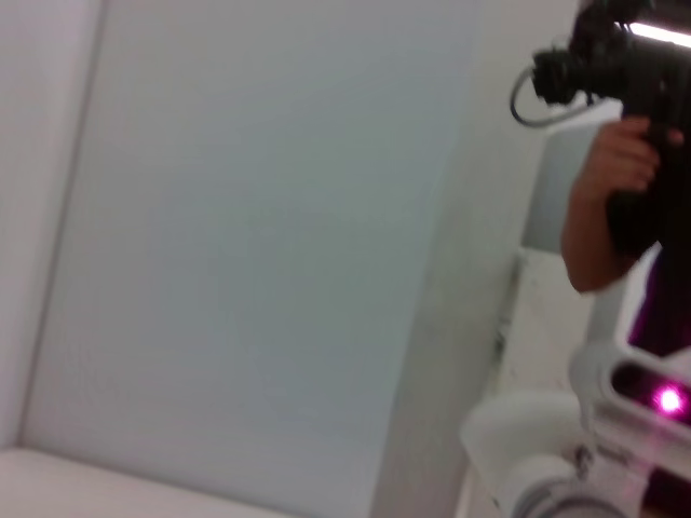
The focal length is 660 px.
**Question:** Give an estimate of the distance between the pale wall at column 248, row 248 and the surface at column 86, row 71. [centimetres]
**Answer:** 24.2 cm

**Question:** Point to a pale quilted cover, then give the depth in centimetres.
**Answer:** no pale quilted cover in view

